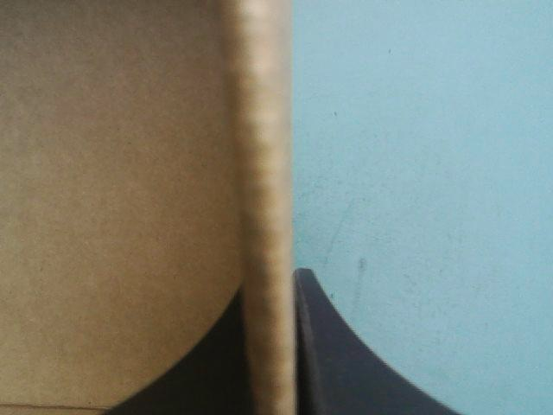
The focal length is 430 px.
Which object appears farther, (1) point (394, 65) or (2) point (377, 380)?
(1) point (394, 65)

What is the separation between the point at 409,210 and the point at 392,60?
6.02 inches

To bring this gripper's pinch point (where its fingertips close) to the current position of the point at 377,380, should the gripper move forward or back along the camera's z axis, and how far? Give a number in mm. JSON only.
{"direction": "back", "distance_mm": 53}

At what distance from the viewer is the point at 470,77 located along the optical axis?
42.3 centimetres

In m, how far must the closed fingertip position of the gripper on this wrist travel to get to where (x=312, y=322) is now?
0.03

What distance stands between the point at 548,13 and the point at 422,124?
0.18 meters

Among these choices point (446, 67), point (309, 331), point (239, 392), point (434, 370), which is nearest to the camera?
point (239, 392)

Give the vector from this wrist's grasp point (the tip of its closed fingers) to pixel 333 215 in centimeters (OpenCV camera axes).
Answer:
(5.2, -0.6, 26.8)

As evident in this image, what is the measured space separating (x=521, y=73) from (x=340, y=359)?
0.44 metres

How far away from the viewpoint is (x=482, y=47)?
43.1cm

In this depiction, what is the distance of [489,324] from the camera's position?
363 mm

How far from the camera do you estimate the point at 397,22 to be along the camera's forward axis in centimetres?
44.0

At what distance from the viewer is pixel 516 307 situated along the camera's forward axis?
36.6 centimetres

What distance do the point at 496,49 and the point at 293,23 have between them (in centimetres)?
20.4

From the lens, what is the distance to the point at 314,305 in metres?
0.10

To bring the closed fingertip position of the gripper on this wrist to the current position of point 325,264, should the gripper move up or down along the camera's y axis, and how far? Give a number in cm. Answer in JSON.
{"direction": "down", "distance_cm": 3.6}

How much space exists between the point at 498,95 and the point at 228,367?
42.8cm

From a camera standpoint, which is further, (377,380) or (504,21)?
(504,21)

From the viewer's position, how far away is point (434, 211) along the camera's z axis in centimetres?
38.9

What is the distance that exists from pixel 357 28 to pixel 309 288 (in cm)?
39.0

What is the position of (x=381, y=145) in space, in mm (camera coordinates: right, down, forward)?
(101, -40, 406)

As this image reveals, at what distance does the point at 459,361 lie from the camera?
14.02 inches

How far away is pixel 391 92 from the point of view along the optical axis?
421mm

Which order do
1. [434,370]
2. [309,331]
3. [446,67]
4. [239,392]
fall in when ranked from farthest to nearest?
[446,67] > [434,370] > [309,331] > [239,392]

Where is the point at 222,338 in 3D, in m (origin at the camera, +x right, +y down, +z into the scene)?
(-0.010, 0.029, 0.083)

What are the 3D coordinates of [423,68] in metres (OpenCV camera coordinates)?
(0.147, -0.118, 0.426)

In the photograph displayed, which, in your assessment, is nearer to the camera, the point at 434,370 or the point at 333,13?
the point at 434,370
